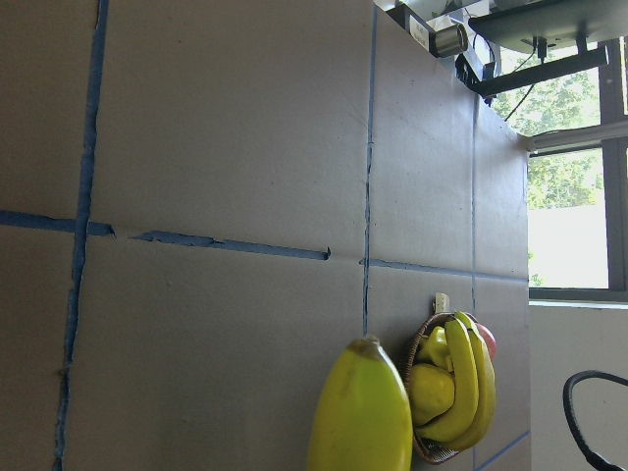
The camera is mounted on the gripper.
Question: How much farther into the scene does the surface at 475,409 lie than the surface at 158,117 (inches)? A rough figure will do. Say it as you would aloud.
Answer: Nine inches

Question: which one is more distant the surface at 130,147 or the surface at 617,30
Answer: The surface at 617,30

Question: In this picture, how far from the camera is the surface at 55,346 (inches)? A rough figure will do. Say it as you would aloud.
Answer: Thirteen inches

Question: Compute the depth of the surface at 480,360 in camera coordinates. (in inches) A rough figure will do. Say it as you would aloud.
Answer: Twenty-seven inches

Question: How far off is the surface at 158,117 from the surface at 332,130 (inches)? A rough figure will do. Say it as you would aloud.
Answer: Ten inches

Question: I'd like to know the distance between the surface at 55,346 and the surface at 617,30. (in inches) A rough figure will do. Say it as you would aloud.
Answer: Forty-eight inches

Question: What's the z-distance of the surface at 332,130 from the camera (inches)? A rough figure will do. Say it as you would aloud.
Answer: Twenty-four inches

